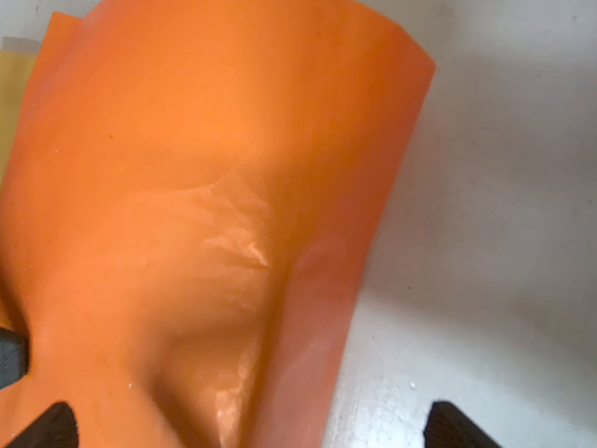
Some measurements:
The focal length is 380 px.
the point at (x=7, y=305) distance from lens ... 5.4 inches
Euclidean distance the point at (x=7, y=305) to the point at (x=147, y=264) ... 3.1 inches
the point at (x=147, y=264) distance to camera ... 4.2 inches
estimated depth of the point at (x=479, y=388) ... 5.7 inches
depth reading for the point at (x=441, y=412) ... 3.6 inches
dist the point at (x=492, y=422) to the point at (x=441, y=412) ... 2.5 inches
distance camera to the point at (x=195, y=58) ... 3.8 inches
